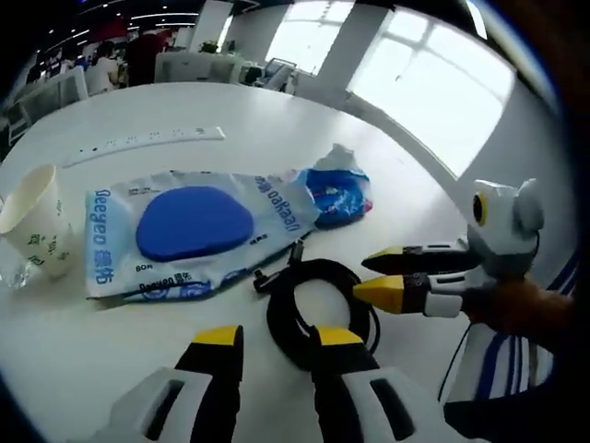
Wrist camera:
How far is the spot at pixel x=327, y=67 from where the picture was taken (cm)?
183.4 centimetres
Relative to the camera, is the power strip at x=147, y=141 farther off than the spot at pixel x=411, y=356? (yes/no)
yes
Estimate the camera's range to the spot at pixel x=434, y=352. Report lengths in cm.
16.3 centimetres
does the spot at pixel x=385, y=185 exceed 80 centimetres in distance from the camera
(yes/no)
no
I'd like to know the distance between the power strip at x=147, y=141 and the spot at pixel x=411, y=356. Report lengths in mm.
475 millimetres
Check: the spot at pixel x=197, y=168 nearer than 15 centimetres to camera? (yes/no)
no
